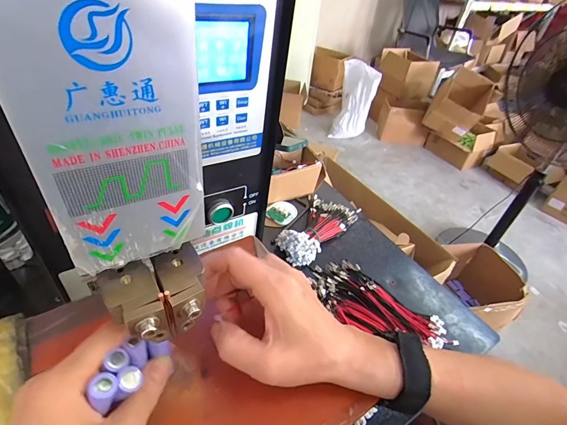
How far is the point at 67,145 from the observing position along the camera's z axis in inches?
4.79

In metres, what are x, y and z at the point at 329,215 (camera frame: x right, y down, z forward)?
(0.082, 0.006, 0.567)

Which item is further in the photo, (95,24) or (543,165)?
(543,165)

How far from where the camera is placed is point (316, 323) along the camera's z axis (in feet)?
0.727

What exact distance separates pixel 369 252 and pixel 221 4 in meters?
0.432

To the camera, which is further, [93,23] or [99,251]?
[99,251]

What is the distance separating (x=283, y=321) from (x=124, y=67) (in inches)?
6.55

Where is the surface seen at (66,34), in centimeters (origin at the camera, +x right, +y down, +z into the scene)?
(-6.9, -5.7, 10.2)

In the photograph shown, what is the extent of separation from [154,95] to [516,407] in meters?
0.317

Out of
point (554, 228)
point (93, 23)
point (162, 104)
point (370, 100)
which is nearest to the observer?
point (93, 23)

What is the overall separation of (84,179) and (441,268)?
114.4 cm

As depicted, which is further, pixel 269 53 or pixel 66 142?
pixel 269 53

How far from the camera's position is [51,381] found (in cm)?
16.2

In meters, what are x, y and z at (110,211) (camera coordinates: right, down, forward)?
(-0.080, 0.000, 0.149)

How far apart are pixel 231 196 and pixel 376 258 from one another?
0.969 feet

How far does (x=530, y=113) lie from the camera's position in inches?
45.96

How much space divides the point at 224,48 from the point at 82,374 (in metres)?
0.242

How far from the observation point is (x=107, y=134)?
12.7cm

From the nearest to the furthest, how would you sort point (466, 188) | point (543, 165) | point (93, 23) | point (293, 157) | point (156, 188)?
point (93, 23)
point (156, 188)
point (293, 157)
point (543, 165)
point (466, 188)

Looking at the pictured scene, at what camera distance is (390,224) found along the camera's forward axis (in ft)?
3.914

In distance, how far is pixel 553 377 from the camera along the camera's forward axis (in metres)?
1.433

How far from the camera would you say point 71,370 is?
170 millimetres

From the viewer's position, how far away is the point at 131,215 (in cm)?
15.6
